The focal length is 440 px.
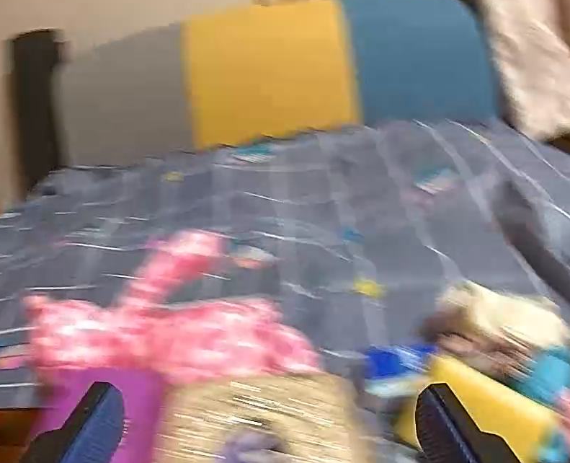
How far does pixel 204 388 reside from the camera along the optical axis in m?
0.25

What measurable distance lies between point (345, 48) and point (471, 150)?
42.7cm

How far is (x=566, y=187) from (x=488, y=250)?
22.1 cm

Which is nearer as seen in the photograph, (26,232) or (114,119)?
(26,232)

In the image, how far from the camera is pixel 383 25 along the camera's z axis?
0.97m

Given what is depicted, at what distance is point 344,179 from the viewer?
2.622ft

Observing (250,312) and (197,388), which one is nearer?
(197,388)

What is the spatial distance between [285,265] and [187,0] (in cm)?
96.1

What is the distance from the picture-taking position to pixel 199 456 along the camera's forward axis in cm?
20.2

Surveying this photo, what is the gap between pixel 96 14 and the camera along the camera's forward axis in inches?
44.66

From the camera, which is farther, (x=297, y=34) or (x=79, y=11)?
(x=79, y=11)

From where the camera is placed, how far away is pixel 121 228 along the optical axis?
737 millimetres

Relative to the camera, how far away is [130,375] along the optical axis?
9.80 inches

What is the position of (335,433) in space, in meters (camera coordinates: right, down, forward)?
(0.027, 0.103, 0.211)

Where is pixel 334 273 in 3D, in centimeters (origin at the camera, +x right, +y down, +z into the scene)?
(6.0, 5.0, 53.0)

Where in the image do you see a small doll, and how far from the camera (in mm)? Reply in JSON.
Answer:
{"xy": [547, 366], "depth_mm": 282}

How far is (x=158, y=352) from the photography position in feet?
0.99

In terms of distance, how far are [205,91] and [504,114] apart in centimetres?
75.8
